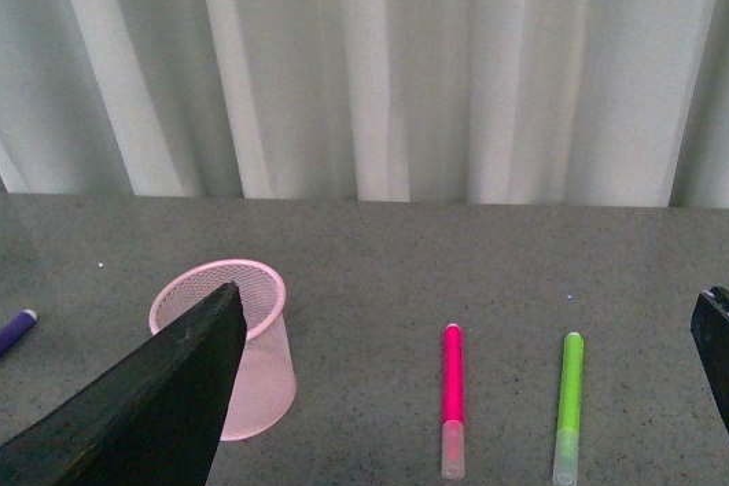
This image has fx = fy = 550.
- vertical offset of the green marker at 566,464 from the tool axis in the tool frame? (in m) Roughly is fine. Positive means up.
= -0.28
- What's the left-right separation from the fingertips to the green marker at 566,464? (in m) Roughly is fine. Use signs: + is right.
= +0.09
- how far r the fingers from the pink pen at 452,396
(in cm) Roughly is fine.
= 34
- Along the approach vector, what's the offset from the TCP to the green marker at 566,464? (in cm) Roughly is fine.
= 14
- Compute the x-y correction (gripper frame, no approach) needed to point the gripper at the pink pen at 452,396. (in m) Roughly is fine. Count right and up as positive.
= [+0.02, -0.27]
